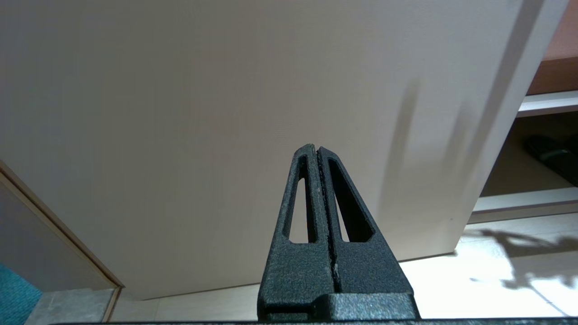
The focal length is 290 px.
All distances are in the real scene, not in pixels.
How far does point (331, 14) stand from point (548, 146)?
1.082 metres

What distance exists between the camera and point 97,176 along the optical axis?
0.540m

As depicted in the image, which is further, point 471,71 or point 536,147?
point 536,147

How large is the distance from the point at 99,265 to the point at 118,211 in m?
0.262

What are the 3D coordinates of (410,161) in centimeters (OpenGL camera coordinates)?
(24.9, 0.8, -61.2)

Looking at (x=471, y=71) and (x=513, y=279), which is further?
(x=513, y=279)

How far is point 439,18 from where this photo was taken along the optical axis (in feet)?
1.412

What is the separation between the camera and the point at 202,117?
487mm

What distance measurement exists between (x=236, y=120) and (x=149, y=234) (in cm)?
36.2

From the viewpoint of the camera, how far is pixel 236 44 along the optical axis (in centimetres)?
41.9

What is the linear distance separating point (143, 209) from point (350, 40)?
512 millimetres

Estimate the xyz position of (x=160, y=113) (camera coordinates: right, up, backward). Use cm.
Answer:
(-20.9, 8.3, -47.4)

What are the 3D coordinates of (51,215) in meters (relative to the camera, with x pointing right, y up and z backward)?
(-0.494, -0.103, -0.605)

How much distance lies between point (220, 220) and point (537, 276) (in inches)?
34.33

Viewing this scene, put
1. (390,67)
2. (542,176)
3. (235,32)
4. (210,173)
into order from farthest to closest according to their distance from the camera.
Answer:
(542,176) → (210,173) → (390,67) → (235,32)

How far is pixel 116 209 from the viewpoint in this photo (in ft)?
1.968

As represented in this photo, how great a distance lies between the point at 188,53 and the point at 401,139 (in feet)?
1.330

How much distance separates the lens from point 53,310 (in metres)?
0.856

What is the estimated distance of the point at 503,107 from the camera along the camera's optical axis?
0.552 m

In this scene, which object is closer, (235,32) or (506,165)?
(235,32)

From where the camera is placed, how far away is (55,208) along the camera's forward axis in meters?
0.579

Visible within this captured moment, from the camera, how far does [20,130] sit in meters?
0.464

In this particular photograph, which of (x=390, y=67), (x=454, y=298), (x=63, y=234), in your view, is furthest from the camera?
(x=454, y=298)
